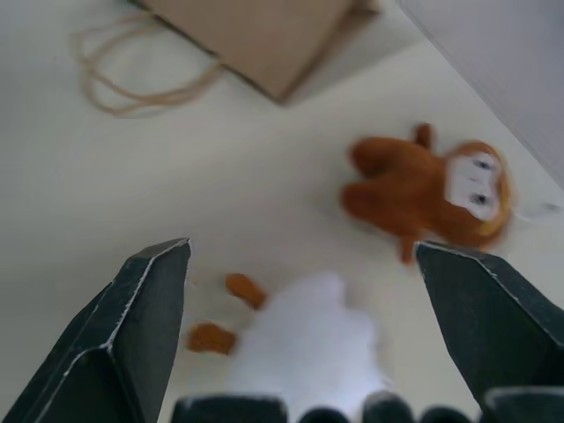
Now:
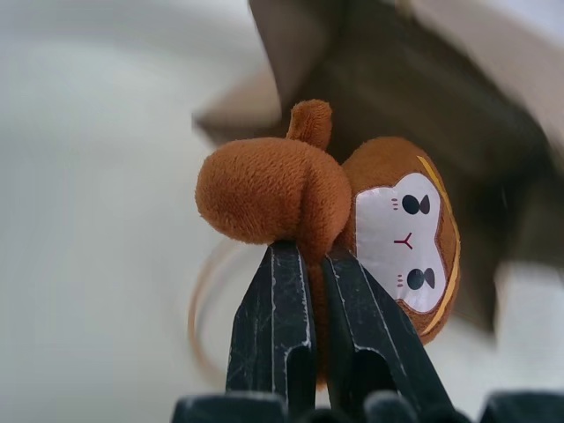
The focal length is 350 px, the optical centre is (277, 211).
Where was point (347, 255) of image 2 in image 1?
on the gripper
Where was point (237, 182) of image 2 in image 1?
moved
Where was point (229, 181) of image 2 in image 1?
moved
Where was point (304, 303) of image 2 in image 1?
on the gripper
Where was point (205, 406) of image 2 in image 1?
on the gripper
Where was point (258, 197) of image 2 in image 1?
moved
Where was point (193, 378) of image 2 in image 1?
[153, 185]
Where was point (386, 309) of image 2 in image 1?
on the gripper
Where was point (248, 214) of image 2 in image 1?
moved
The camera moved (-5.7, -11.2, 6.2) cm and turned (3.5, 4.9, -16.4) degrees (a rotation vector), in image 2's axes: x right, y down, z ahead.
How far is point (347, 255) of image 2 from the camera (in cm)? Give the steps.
In image 1: it moves with the camera, so can't triangulate
Depth ~ 8.9 cm
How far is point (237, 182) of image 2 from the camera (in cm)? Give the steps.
In image 1: it moved, so can't triangulate
Depth ~ 8.3 cm
